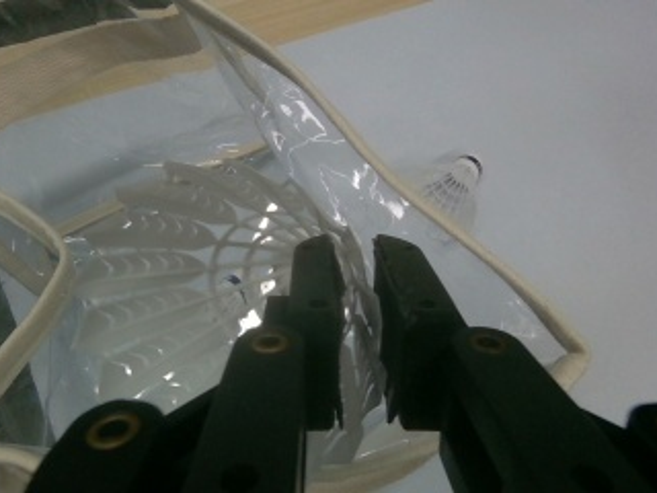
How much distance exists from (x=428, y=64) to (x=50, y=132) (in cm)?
34.1

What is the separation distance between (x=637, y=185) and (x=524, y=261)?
15.6cm

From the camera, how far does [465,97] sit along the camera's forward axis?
429 mm

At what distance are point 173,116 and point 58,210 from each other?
11.7 centimetres

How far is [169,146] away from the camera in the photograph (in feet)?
1.158

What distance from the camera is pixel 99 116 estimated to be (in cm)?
35.0

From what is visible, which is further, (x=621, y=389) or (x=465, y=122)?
(x=465, y=122)

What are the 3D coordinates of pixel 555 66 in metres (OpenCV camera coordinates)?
(0.234, -0.186, 0.467)

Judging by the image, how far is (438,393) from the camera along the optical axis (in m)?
0.080

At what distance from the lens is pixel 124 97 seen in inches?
14.15

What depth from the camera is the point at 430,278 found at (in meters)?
0.091

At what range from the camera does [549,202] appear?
406 mm

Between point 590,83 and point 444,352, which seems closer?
point 444,352

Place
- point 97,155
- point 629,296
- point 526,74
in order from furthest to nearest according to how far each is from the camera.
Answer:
point 526,74, point 629,296, point 97,155

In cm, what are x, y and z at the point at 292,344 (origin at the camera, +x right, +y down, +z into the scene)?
(-0.6, 1.6, 7.2)

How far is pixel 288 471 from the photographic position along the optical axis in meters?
0.050

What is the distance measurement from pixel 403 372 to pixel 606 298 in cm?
37.6

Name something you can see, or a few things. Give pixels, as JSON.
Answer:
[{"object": "white shuttlecock", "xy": [183, 268]}, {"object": "bag", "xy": [60, 93]}]
